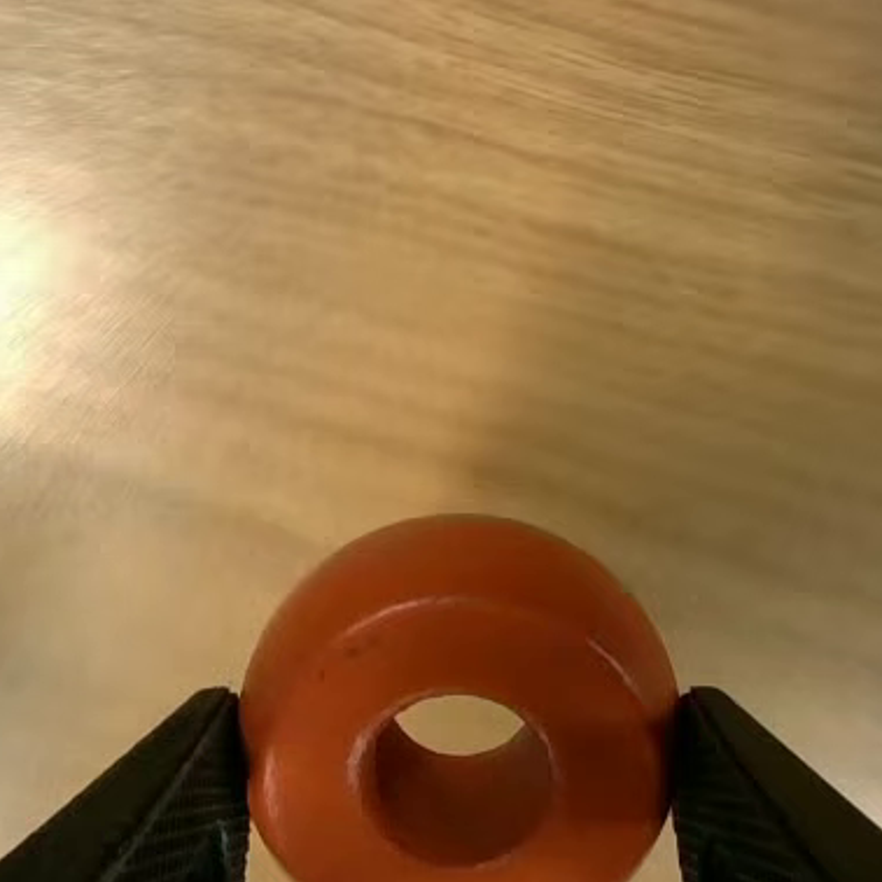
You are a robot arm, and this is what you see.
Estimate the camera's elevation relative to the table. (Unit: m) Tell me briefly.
It's 0.129 m up.
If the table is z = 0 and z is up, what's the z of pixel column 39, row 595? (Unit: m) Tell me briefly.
Its height is 0.000 m.
